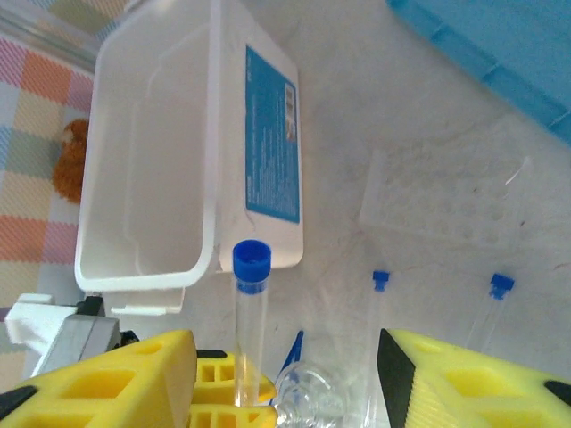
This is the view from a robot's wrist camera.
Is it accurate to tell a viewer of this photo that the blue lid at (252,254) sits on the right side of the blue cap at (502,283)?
no
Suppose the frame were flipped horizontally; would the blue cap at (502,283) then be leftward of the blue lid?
yes
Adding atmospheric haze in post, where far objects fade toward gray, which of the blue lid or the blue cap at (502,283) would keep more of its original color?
the blue lid
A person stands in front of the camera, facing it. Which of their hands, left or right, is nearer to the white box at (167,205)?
right
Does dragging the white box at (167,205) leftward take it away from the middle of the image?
yes
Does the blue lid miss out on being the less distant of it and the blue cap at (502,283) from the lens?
no
